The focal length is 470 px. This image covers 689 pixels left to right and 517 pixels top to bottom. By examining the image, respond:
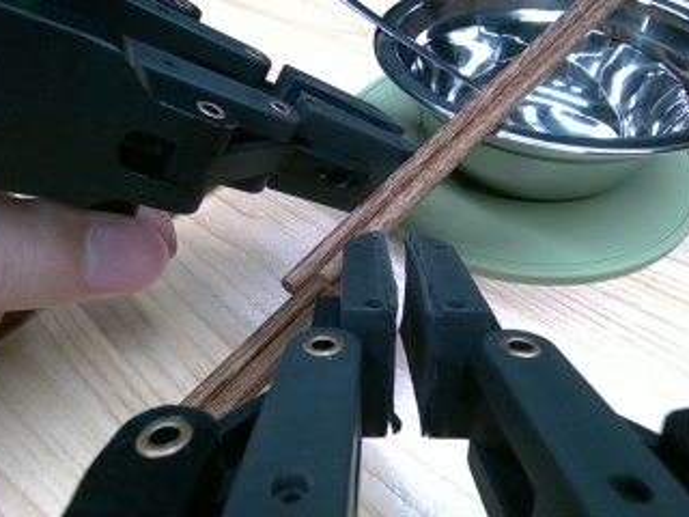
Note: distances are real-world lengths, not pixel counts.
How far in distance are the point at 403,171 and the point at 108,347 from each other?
0.366 ft

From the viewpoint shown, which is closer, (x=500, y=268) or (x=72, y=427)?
(x=72, y=427)

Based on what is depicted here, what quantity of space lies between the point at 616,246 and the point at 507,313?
0.052 m

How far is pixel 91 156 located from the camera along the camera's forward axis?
2.69 inches

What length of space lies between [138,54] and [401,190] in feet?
0.233

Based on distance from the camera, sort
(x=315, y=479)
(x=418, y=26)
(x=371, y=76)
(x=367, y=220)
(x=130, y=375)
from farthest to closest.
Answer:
(x=371, y=76), (x=418, y=26), (x=130, y=375), (x=367, y=220), (x=315, y=479)

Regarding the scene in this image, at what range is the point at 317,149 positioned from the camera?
9.7cm

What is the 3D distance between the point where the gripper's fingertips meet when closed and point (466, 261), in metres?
0.066

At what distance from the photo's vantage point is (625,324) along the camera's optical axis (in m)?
0.154

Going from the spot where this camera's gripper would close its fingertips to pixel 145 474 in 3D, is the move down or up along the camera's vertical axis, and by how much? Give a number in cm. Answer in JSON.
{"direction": "down", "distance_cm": 2.1}

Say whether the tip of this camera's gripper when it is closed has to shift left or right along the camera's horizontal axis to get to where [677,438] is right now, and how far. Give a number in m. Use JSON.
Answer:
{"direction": "right", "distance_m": 0.033}

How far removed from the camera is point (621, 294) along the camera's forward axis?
16.2 centimetres

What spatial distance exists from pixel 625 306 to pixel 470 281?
9.6 cm

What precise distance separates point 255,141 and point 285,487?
0.058 meters

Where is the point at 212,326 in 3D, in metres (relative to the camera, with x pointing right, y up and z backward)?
(-0.045, -0.023, -0.159)

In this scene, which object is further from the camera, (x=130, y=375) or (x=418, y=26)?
(x=418, y=26)

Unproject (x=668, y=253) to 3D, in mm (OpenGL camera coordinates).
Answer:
(122, 2, -172)

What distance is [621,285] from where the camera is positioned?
164 mm

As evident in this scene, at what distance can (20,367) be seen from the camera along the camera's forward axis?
0.498ft

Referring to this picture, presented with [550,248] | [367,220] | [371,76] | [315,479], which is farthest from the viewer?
[371,76]

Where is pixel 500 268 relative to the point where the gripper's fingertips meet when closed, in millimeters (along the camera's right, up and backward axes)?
(44, 3, -55)

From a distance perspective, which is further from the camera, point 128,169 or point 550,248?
point 550,248

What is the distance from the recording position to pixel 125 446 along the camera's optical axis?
0.063m

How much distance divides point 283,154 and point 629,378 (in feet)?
0.412

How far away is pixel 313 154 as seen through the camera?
9.5cm

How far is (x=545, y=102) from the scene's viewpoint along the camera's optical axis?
0.665 feet

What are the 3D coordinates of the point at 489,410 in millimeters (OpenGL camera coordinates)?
(26, -27, -81)
